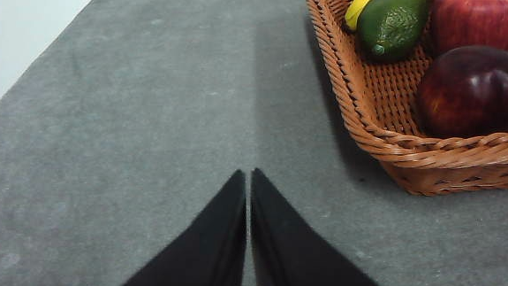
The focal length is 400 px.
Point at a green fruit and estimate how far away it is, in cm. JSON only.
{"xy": [392, 22], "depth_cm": 33.2}
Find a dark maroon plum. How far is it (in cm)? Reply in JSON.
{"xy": [472, 90], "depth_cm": 24.0}
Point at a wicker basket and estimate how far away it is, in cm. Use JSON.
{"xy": [375, 124], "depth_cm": 22.1}
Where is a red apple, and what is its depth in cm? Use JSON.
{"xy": [478, 12], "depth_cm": 29.9}
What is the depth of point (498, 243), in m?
0.219
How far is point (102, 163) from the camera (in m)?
0.312
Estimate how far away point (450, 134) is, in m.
0.259
